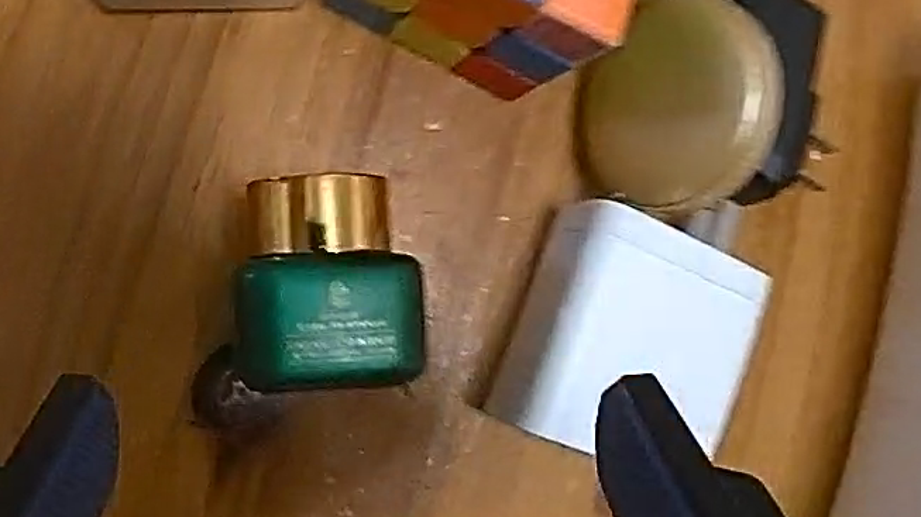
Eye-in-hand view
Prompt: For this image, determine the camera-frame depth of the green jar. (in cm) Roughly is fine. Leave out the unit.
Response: 16

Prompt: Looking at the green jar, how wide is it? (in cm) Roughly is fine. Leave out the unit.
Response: 4

